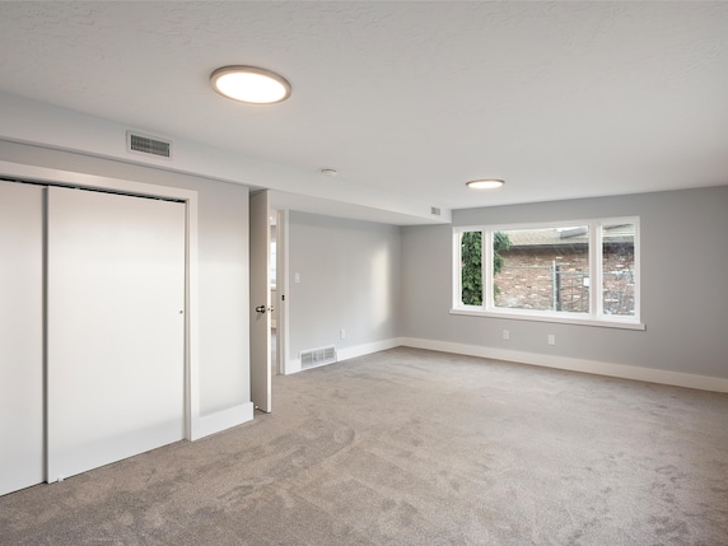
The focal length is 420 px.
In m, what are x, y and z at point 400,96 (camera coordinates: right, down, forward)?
(0.19, -0.94, 2.26)

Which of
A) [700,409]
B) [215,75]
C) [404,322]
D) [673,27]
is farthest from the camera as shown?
[404,322]

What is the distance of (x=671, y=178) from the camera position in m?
4.27

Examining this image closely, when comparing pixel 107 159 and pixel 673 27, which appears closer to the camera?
pixel 673 27

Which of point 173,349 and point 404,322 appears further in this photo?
point 404,322

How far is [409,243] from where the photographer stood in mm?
7083

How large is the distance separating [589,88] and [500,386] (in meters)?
3.41

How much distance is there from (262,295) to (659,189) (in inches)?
176

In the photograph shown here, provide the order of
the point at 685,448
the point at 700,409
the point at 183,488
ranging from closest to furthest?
the point at 183,488
the point at 685,448
the point at 700,409

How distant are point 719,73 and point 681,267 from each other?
351cm

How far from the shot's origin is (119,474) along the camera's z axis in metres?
2.66

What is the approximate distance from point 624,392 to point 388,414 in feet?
8.57

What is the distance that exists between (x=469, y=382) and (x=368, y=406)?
1442 mm

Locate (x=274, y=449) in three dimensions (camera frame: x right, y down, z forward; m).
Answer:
(-0.65, 1.28, 3.06)

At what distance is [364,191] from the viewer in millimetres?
4740

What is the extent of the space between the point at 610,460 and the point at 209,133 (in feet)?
11.7

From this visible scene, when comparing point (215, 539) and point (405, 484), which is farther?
point (405, 484)

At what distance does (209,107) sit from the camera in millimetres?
2429

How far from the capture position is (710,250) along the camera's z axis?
466 centimetres

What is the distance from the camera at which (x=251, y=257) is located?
3.94m

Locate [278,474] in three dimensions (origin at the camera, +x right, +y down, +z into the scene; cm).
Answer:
(-55, 129, 270)

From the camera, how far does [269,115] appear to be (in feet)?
8.36

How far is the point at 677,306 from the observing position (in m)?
4.85
